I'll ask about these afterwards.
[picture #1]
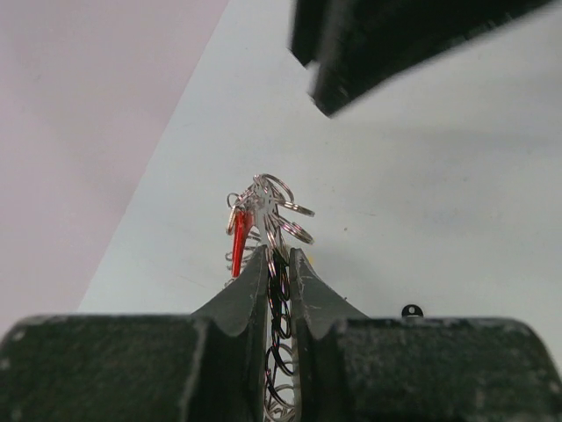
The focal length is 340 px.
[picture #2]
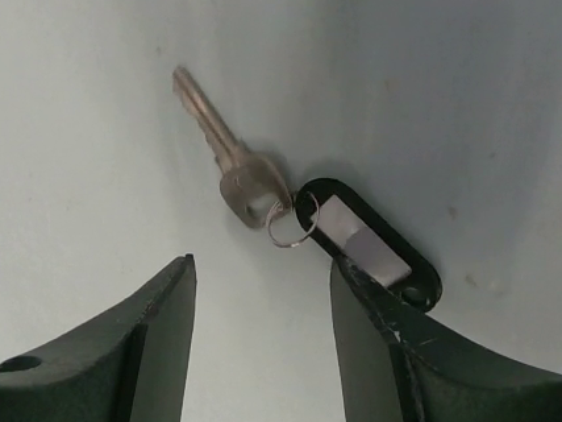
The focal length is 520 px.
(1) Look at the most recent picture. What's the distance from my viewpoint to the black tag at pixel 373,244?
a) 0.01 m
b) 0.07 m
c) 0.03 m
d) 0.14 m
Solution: d) 0.14 m
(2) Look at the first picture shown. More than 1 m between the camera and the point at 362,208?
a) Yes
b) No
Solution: b) No
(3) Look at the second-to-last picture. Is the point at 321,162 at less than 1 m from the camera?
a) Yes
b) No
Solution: a) Yes
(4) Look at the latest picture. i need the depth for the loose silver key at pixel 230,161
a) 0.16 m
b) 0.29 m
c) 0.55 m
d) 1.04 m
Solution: a) 0.16 m
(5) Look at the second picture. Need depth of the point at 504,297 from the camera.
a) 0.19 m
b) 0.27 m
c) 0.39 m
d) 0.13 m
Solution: d) 0.13 m
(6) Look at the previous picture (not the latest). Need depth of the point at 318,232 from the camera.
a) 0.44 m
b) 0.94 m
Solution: a) 0.44 m
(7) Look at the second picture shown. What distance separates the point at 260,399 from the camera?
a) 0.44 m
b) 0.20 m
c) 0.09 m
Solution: b) 0.20 m
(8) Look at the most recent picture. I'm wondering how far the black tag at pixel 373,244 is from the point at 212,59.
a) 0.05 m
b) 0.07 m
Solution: b) 0.07 m
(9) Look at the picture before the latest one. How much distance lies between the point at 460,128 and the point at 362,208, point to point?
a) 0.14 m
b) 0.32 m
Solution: a) 0.14 m
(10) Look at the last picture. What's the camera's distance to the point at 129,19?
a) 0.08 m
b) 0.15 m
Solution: b) 0.15 m
